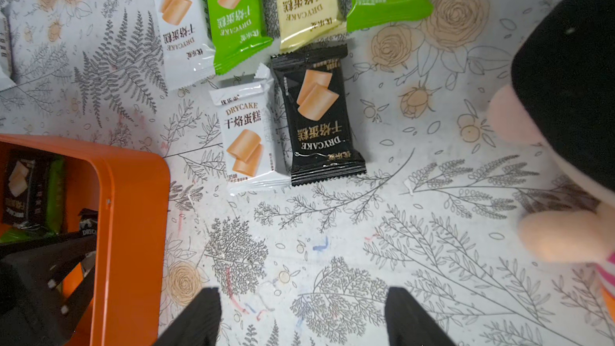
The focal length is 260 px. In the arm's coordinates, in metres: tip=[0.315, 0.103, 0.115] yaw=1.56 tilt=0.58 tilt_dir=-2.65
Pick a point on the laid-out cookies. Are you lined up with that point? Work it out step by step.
Laid-out cookies: pixel (252, 128)
Spot straight below the gripper: (346, 233)
Offset right in the picture ~ -0.068 m
Offset up in the picture ~ 0.070 m
Picture right, in the arm's axes = (cos(yaw), sin(yaw)) = (cos(1.56), sin(1.56)) = (0.011, 1.000)
Picture up, in the arm's axes = (-sin(yaw), cos(yaw)) = (-1.000, 0.011)
Move = offset right * picture right + offset up * picture up = -0.068 * (0.011, 1.000) + 0.070 * (-1.000, 0.011) = (-0.071, -0.067) m
Goal = tip + move = (0.315, 0.103) + (-0.071, -0.067) = (0.244, 0.036) m
Length of the move = sqrt((-0.071)**2 + (-0.067)**2) = 0.098 m
Lined up (within 0.02 m)? 0.098 >= 0.02, so no
